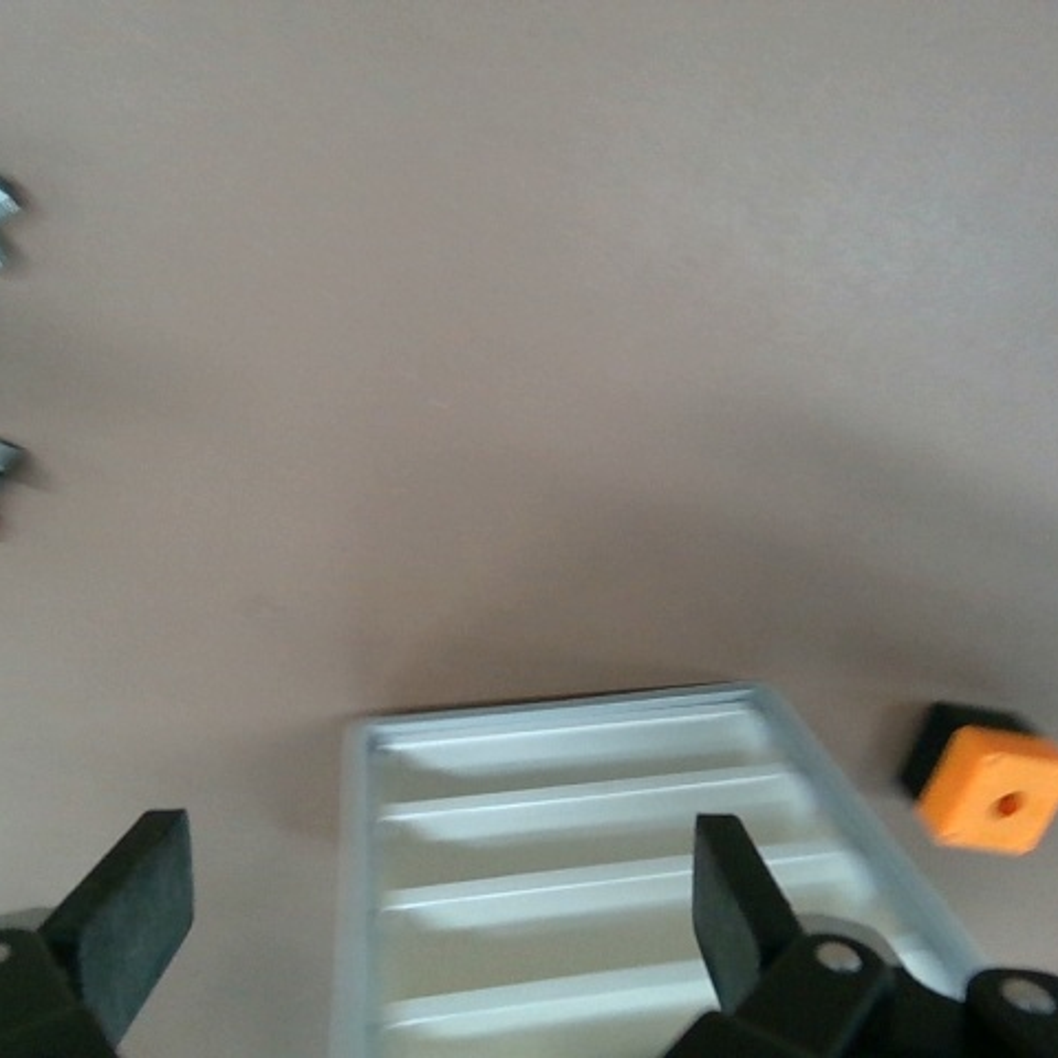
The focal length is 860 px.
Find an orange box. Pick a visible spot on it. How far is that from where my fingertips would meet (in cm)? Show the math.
Where the fingertips would meet: at (442, 861), depth ~ 16.4 cm
Orange box: at (997, 792), depth ~ 59.0 cm
Ahead = object depth - fingertip depth = 59.0 - 16.4 = 42.6 cm
Right of the fingertips ~ 35.9 cm
Down from the fingertips ~ 11.5 cm
Total distance = sqrt(ahead**2 + right**2 + down**2) = sqrt(42.6**2 + 35.9**2 + 11.5**2) = 56.9 cm
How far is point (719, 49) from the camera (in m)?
0.440
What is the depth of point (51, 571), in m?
0.519
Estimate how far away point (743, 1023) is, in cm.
8.7
